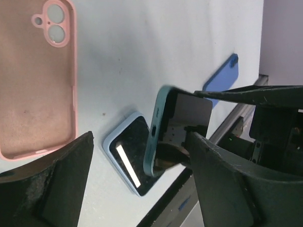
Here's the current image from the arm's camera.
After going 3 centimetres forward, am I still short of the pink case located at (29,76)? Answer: Yes
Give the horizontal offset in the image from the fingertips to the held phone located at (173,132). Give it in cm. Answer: Right: 2.6 centimetres
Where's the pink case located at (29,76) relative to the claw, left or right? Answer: Left
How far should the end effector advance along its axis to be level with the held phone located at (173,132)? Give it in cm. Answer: About 0.6 centimetres
